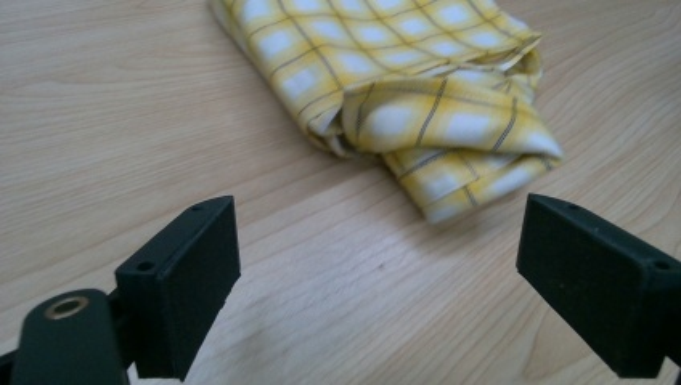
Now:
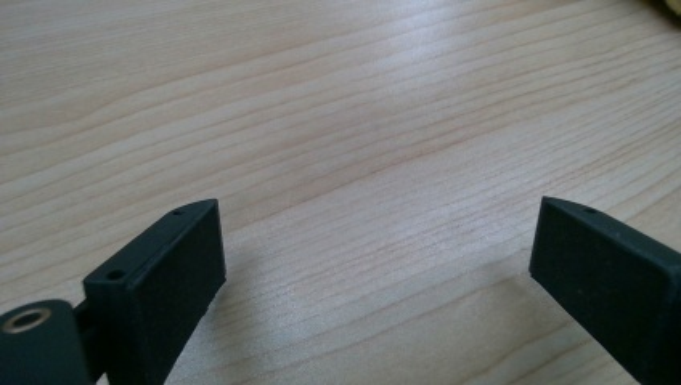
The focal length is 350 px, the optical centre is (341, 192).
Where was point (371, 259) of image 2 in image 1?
out of view
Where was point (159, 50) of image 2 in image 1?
out of view
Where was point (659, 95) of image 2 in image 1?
[382, 320]
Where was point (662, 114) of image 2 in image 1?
[380, 348]
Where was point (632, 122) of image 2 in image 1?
[348, 366]
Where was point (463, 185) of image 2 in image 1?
out of view
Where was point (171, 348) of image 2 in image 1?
on the gripper
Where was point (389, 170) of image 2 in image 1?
out of view
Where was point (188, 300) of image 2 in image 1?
on the gripper
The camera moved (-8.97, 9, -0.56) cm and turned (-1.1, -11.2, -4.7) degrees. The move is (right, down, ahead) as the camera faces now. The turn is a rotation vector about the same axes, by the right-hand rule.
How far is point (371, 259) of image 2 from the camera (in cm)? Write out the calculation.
Match in image 1: out of view, so can't triangulate
Depth by eye ≈ 10.7 cm
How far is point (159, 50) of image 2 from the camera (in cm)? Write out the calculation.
Match in image 1: out of view, so can't triangulate
Depth by eye ≈ 15.5 cm
